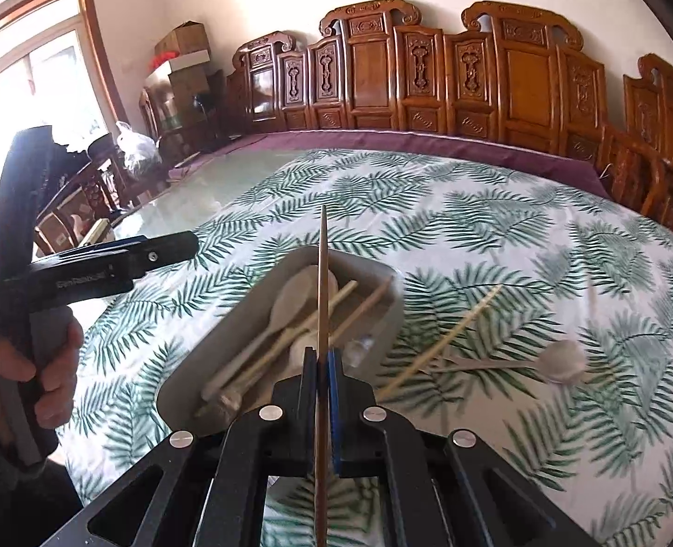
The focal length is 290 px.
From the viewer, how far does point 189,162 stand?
1340 mm

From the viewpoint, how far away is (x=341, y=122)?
128.3cm

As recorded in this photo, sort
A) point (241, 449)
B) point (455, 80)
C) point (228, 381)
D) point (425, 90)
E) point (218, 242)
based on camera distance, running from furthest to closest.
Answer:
1. point (425, 90)
2. point (455, 80)
3. point (218, 242)
4. point (228, 381)
5. point (241, 449)

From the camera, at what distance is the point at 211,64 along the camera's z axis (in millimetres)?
1495

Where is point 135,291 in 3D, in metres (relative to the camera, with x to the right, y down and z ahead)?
(-0.319, 0.025, 0.374)

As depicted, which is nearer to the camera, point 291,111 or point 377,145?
point 377,145

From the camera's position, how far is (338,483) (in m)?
0.161

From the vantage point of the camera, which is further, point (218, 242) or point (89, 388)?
point (218, 242)

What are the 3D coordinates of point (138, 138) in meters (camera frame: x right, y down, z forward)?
(-1.286, -0.913, 1.406)

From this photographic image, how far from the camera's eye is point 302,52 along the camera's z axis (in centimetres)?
118.9

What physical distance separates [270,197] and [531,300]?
45.8 cm

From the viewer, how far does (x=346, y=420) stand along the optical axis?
0.238 ft

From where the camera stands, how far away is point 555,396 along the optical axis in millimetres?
170

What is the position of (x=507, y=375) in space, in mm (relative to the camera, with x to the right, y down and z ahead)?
(144, 83, 198)

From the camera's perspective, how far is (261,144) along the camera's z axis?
1327mm

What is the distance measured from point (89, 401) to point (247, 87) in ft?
6.047

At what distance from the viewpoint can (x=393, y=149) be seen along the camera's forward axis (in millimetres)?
924

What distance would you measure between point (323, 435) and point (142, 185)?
1.841m

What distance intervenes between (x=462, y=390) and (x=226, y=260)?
1.102 feet

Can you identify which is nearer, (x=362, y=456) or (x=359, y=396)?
(x=362, y=456)

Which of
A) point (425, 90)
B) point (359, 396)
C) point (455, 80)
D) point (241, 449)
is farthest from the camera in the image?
point (425, 90)

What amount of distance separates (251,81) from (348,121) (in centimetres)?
75.6

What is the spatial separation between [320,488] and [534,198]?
0.504 metres
